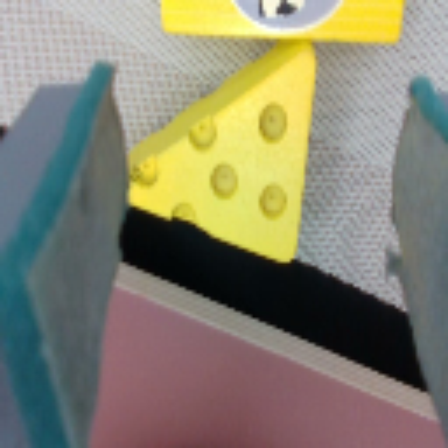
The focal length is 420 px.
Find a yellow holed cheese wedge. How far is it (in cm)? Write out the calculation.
Location: (232, 166)
Endpoints: (150, 136), (307, 153)
Size in the image = sqrt((307 - 150)^2 + (153 - 136)^2) = 158 px
Actual size ≈ 5.3 cm
Distance from the camera = focal length * actual size / size in the image = 420 * 5.3 / 158 = 14.1 cm
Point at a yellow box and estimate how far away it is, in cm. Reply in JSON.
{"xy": [344, 22], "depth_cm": 13.9}
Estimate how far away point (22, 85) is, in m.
0.16
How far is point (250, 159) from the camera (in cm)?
13.8
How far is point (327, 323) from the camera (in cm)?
18.6
